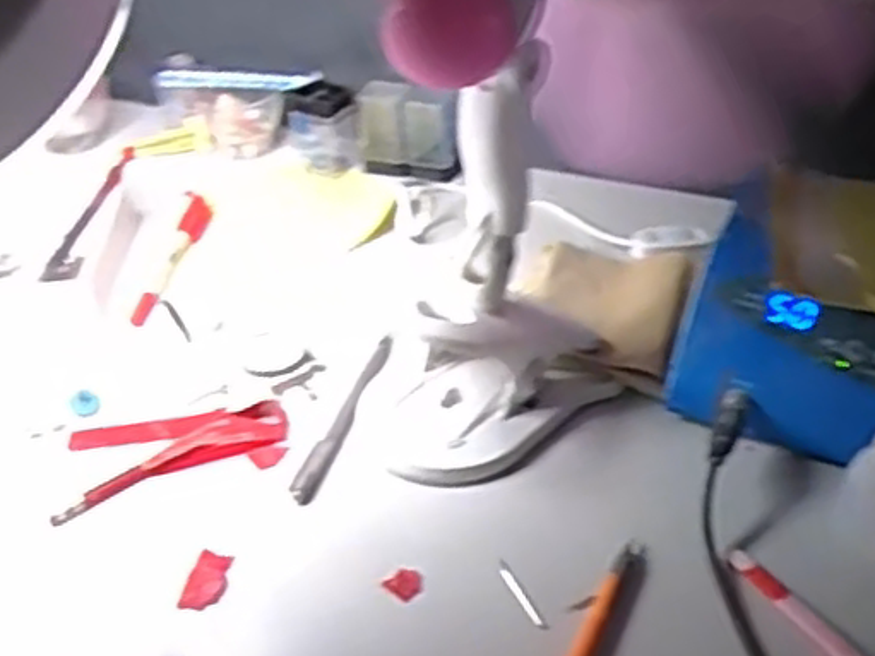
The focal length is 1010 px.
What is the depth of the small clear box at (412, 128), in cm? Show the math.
Opposite edges: (358, 128), (455, 128)
Real span across the line of sight ≈ 7.0 cm
Apparent span = 455 - 358 = 97 px
Distance = focal length · real span / apparent span = 1010 · 7.0 / 97 = 72.9 cm
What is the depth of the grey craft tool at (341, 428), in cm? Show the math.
Opposite edges: (388, 333), (296, 504)
Real span across the line of sight ≈ 10.4 cm
Apparent span = √((388 - 296)² + (504 - 333)²) = 194 px
Distance = focal length · real span / apparent span = 1010 · 10.4 / 194 = 54.1 cm
